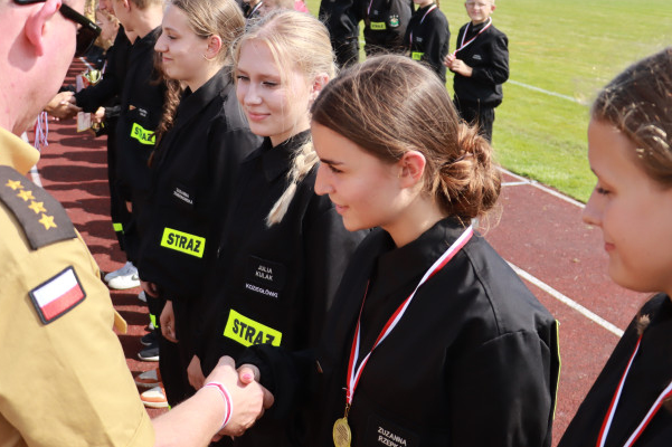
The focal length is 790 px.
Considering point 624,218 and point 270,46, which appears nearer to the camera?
point 624,218

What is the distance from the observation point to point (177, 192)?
3.75 meters

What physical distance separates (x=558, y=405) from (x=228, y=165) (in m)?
2.83

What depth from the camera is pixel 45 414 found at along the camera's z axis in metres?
1.47

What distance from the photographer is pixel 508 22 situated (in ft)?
89.7

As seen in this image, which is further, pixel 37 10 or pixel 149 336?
pixel 149 336

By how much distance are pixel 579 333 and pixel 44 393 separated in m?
5.33

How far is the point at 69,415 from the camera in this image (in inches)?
58.5

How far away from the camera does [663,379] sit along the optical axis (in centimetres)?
137

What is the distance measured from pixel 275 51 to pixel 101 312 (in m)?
1.74

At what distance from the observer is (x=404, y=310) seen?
2097 mm

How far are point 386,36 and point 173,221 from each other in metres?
9.69

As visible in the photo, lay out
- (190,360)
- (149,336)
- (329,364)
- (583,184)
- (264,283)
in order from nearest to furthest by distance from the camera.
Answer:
1. (329,364)
2. (264,283)
3. (190,360)
4. (149,336)
5. (583,184)

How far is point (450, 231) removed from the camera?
2133mm

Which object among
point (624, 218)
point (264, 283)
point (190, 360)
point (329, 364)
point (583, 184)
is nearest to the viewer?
point (624, 218)

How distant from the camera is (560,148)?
1211 centimetres

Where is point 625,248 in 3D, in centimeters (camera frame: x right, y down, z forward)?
(51, 4, 141)

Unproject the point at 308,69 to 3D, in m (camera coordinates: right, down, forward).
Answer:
(-0.11, -0.60, 3.12)

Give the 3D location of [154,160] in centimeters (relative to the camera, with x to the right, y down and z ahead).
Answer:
(-103, -36, 454)

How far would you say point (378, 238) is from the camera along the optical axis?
235 cm

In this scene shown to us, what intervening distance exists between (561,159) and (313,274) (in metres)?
9.28

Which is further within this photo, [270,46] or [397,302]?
[270,46]

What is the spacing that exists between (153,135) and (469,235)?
11.6ft
